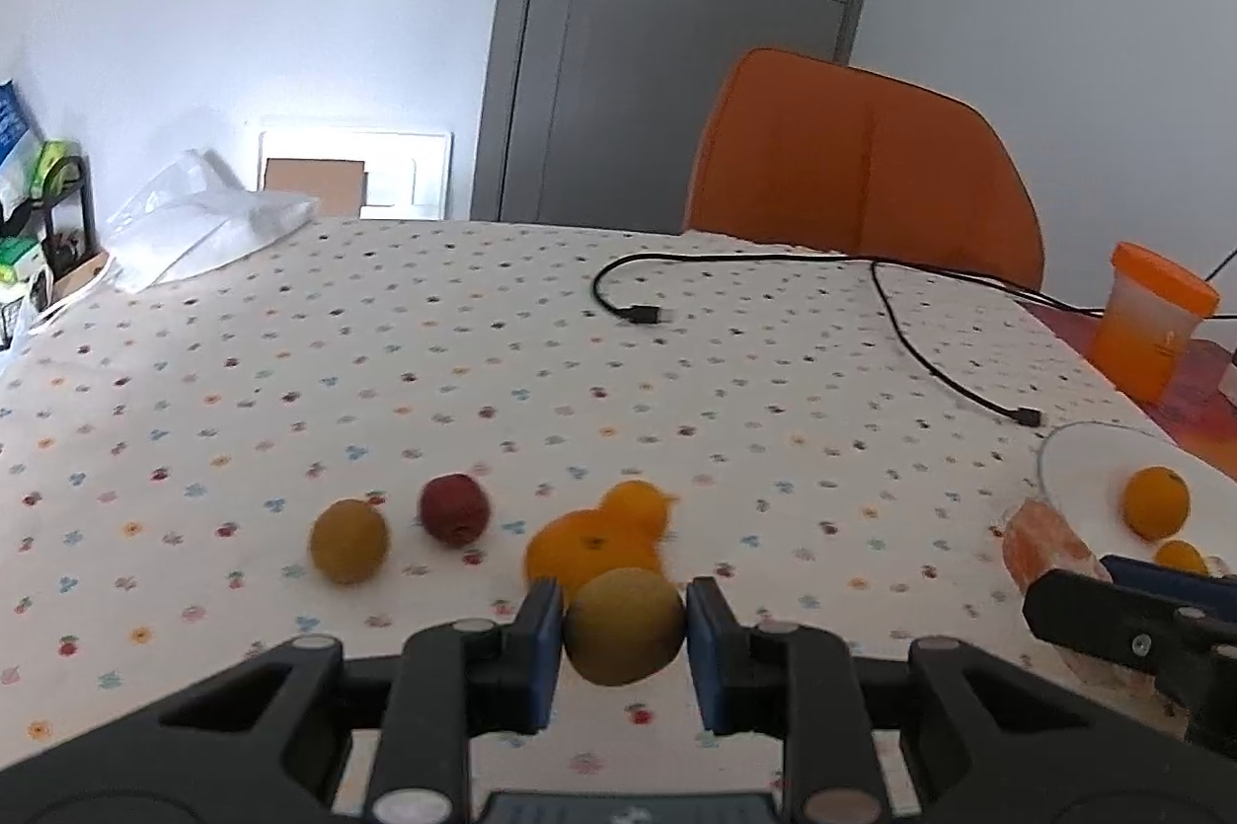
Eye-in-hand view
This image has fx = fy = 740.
A curtain drawn across the picture starting from the left side would cover which first, the small orange at column 1156, row 502 or the brownish-green round fruit at column 349, row 538?
the brownish-green round fruit
An arrow drawn on the photo from the small orange at column 1156, row 502 to the dark red fruit at column 453, row 507 points which way horizontally, right or left?
left
